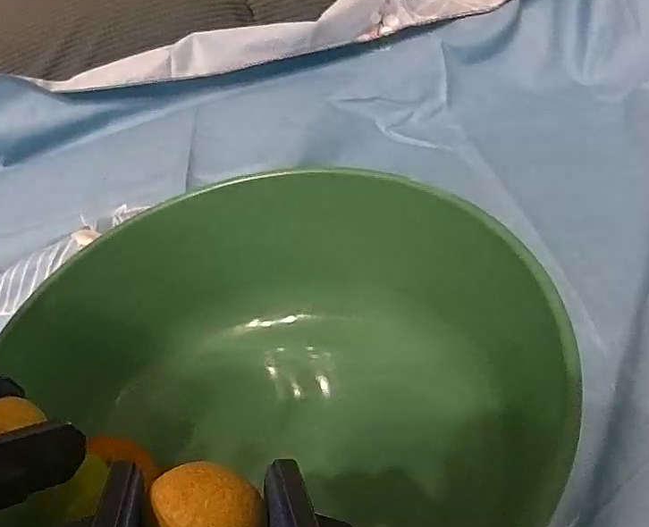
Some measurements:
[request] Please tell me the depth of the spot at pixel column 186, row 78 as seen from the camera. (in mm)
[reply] 526 millimeters
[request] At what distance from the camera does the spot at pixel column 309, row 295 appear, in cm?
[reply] 25.7 centimeters
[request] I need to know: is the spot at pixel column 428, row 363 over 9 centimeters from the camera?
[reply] Yep
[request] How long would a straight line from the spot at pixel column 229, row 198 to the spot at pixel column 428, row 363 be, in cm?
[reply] 11.2 centimeters
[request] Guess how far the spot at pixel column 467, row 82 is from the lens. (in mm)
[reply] 446 millimeters
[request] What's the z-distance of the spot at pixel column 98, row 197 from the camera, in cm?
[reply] 41.0 centimeters
